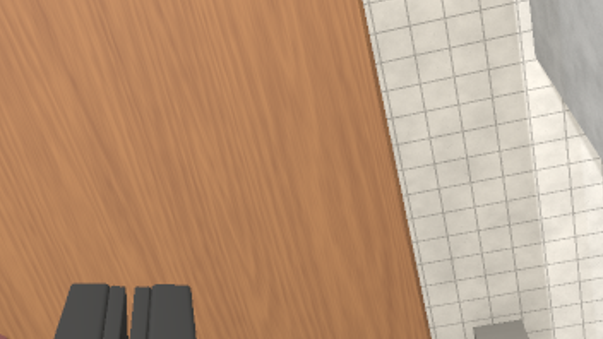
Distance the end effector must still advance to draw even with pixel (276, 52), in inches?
~9.2in

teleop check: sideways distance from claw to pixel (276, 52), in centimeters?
right: 3.7cm

